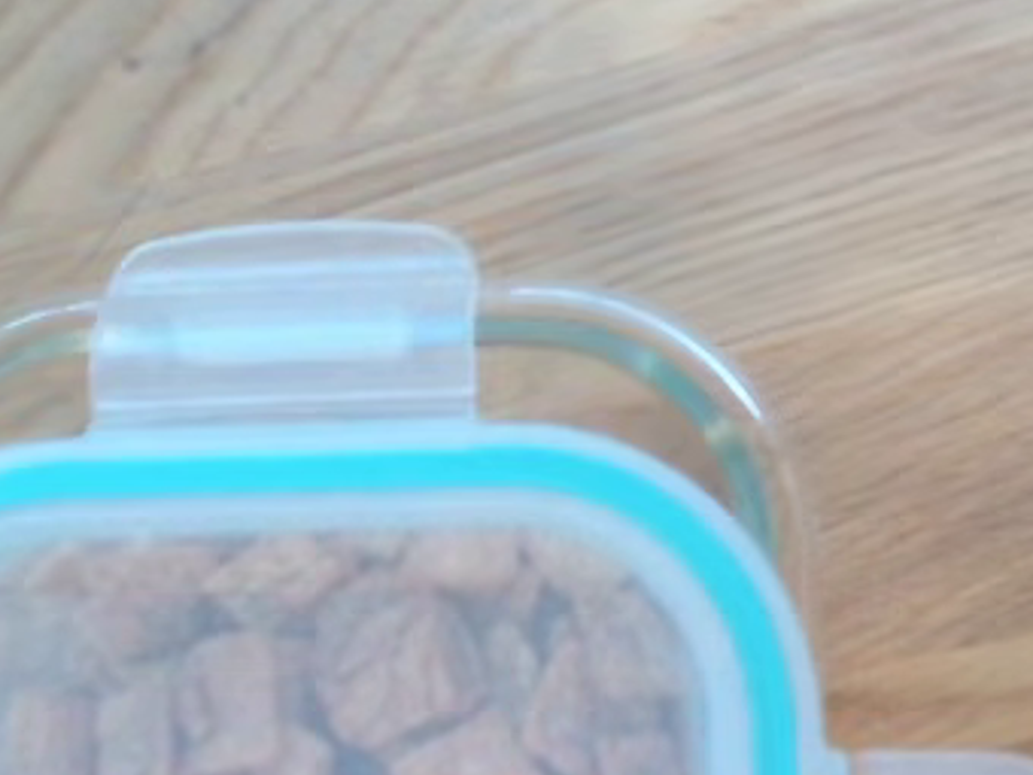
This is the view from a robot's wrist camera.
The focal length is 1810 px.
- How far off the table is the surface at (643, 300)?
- About 0.0 centimeters
